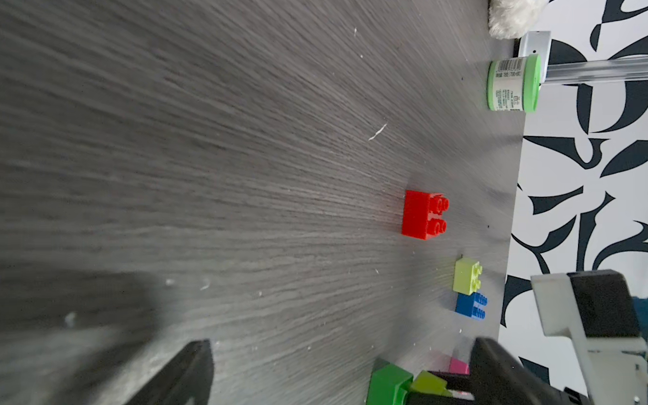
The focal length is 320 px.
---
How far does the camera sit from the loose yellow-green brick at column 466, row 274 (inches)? 14.4 inches.
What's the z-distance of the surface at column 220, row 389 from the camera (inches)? 5.0 inches.
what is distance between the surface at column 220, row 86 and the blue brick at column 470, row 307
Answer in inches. 15.0 inches.
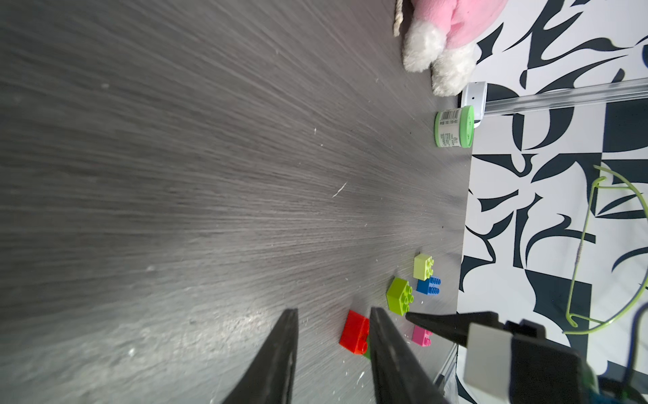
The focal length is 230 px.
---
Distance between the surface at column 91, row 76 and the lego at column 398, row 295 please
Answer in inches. 12.6 inches.
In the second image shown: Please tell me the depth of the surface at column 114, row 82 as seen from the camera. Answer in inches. 3.6 inches.
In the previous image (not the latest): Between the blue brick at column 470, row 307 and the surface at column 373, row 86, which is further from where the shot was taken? The blue brick at column 470, row 307.
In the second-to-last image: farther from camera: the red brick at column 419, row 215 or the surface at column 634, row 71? The surface at column 634, row 71.
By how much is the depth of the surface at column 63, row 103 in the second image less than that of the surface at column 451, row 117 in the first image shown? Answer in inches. 8.8 inches.
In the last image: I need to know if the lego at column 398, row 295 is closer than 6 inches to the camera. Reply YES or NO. NO.
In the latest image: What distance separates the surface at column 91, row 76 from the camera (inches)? 3.4 inches.
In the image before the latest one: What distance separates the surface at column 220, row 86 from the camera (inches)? 4.3 inches.
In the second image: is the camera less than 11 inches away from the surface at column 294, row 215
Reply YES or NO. YES.
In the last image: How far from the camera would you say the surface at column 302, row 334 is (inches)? 7.2 inches.
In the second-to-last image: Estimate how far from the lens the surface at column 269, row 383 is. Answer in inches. 5.8 inches.
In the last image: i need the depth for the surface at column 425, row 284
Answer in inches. 15.3 inches.
